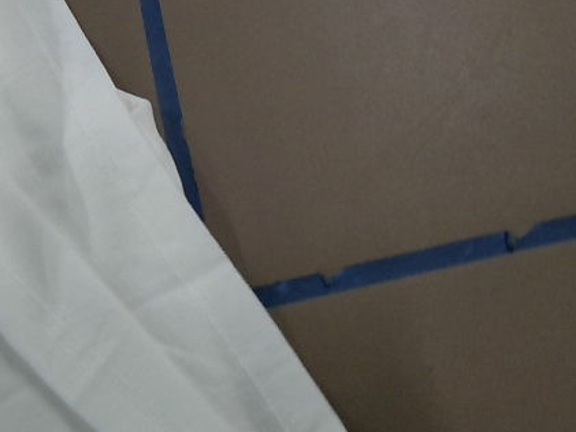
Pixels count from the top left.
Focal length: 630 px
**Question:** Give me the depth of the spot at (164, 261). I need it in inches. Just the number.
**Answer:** 10.5

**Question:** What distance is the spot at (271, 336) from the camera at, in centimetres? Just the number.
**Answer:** 25.5

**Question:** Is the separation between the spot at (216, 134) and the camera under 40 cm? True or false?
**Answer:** True.

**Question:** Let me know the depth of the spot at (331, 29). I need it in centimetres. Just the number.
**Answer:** 30.0

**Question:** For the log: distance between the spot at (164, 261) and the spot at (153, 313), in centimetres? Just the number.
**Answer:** 2.2

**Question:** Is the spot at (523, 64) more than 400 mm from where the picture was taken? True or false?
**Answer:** False.

